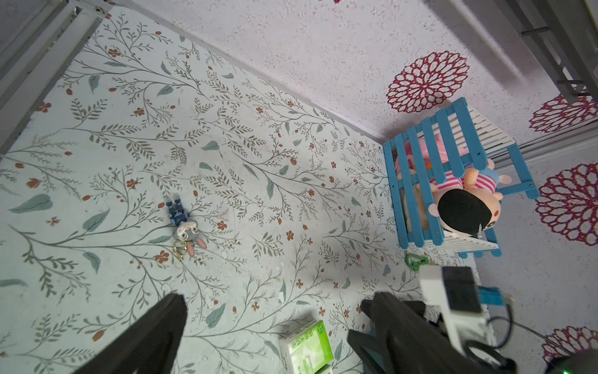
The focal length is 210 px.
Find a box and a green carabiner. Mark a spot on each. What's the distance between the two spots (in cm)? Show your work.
Box: pixel (306, 349), depth: about 31.1 cm
Green carabiner: pixel (412, 265), depth: about 53.0 cm
Gap in the image plane: about 29.4 cm
Depth gap = 53.0 - 31.1 = 21.9 cm
Straight-line distance = sqrt(gap in the image plane^2 + depth gap^2) = sqrt(29.4^2 + 21.9^2) = 36.7 cm
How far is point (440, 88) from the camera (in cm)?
53.3
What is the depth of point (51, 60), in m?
0.308
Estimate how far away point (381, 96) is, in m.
0.572
